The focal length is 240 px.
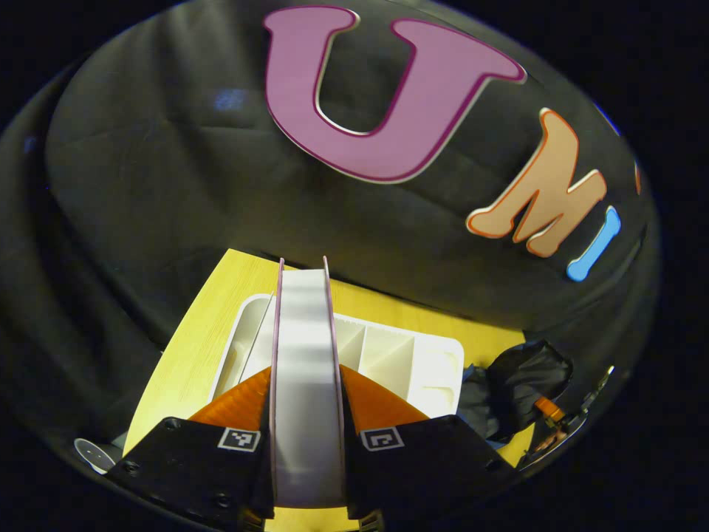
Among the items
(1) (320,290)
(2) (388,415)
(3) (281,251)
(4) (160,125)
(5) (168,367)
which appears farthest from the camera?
(3) (281,251)

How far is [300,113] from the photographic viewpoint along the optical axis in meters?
0.252

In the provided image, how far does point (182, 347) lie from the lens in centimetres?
31.6

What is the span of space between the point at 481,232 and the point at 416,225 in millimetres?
125

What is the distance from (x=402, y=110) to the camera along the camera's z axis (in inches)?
8.17

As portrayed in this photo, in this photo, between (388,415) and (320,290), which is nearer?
(388,415)

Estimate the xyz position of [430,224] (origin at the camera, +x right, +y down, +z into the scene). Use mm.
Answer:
(133, -79, 391)

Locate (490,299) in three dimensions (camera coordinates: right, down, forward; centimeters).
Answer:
(37.7, 9.8, 56.2)

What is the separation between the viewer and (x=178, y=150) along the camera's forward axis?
0.262 meters

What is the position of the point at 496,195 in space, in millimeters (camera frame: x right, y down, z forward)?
(238, -127, 319)

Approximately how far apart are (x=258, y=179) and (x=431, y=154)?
0.891 ft

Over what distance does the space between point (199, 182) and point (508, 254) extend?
62.2 cm

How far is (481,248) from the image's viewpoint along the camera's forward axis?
42.0 centimetres

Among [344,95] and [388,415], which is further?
[344,95]

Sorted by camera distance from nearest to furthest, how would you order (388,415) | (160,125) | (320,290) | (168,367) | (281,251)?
1. (388,415)
2. (320,290)
3. (160,125)
4. (168,367)
5. (281,251)

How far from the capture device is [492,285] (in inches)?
20.14

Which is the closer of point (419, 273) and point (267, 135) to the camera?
point (267, 135)

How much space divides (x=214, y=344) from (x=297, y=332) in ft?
1.107

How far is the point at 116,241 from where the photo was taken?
0.278 meters

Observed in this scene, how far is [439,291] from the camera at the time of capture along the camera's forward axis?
0.547 metres

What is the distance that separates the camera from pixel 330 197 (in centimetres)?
36.9

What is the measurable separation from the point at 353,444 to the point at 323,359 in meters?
0.059

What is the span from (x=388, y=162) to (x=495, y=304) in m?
0.547
